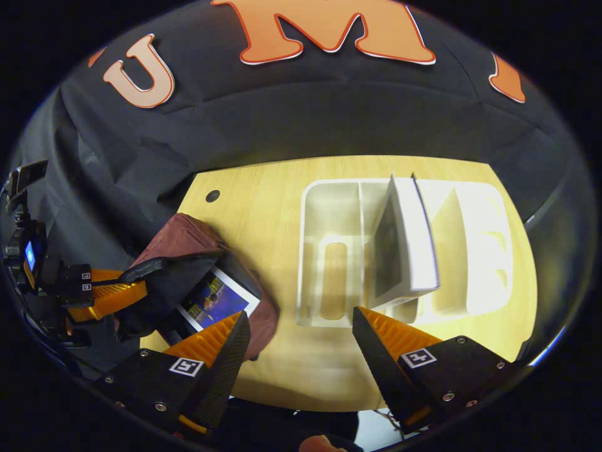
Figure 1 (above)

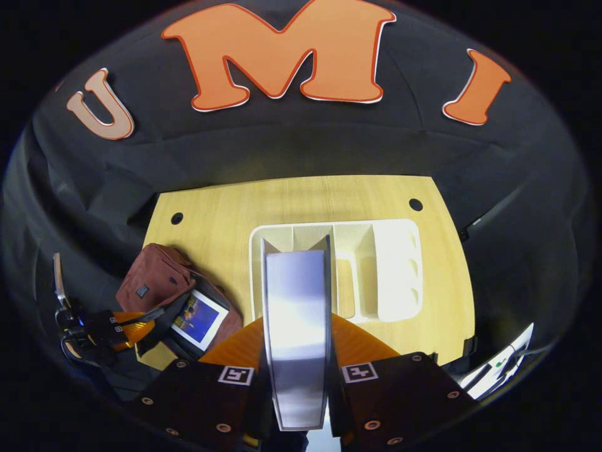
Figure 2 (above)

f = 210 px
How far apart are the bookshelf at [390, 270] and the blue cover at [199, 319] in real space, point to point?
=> approx. 47.9 centimetres
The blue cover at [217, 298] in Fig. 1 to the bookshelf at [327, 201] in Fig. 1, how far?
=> approx. 31.2 centimetres
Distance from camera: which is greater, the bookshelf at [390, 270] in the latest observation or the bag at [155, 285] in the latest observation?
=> the bag
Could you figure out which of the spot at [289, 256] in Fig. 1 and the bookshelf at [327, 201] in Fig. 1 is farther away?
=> the spot at [289, 256] in Fig. 1
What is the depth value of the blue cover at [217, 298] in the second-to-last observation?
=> approx. 37.6 centimetres
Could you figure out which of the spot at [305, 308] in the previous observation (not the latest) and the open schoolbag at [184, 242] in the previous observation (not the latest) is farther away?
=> the open schoolbag at [184, 242] in the previous observation (not the latest)
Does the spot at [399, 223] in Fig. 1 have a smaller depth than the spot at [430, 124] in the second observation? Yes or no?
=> yes
